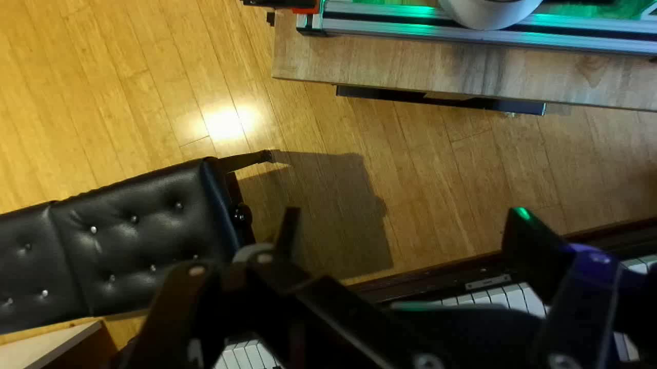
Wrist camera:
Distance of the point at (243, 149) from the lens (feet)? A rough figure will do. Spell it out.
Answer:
five feet
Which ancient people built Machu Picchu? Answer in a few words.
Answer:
The Inca
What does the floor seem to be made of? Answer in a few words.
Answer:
Wooden planks
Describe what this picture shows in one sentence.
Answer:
A view down past dark gripper parts shows a piano keyboard, a black tufted bench and the edge of a wooden table on a shiny floor.
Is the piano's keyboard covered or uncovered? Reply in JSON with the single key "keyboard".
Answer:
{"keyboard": "uncovered"}
